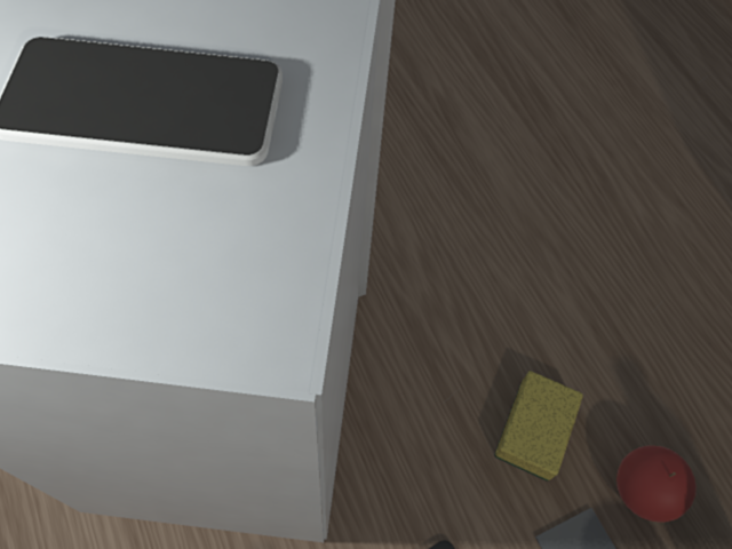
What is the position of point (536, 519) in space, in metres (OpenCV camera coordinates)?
(0.183, 0.263, 0.750)

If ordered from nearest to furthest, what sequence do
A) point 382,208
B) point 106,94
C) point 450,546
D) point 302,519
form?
1. point 106,94
2. point 302,519
3. point 450,546
4. point 382,208

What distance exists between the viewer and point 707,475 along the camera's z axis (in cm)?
78.1

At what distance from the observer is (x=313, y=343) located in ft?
1.074

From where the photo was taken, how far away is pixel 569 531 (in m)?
0.742

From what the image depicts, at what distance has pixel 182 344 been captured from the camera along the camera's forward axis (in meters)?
0.324

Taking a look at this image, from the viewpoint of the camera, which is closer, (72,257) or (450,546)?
(72,257)

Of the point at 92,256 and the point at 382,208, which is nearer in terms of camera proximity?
the point at 92,256

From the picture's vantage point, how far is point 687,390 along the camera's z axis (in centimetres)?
82.8

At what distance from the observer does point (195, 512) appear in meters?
0.648

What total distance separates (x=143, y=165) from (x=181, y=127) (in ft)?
0.093

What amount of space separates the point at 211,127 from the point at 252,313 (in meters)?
0.109

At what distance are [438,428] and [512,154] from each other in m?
0.409

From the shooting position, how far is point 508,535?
741 millimetres

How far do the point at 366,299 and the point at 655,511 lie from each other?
39.2cm

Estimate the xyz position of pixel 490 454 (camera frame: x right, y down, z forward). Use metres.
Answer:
(0.138, 0.201, 0.781)

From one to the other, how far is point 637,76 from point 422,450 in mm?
670

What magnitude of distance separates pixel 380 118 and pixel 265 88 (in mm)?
201

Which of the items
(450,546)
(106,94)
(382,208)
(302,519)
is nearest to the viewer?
(106,94)

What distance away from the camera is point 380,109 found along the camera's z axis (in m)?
0.566

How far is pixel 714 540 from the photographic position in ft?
2.456

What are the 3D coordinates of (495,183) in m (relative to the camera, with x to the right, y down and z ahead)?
(0.177, -0.124, 0.957)

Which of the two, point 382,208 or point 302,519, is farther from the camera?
point 382,208
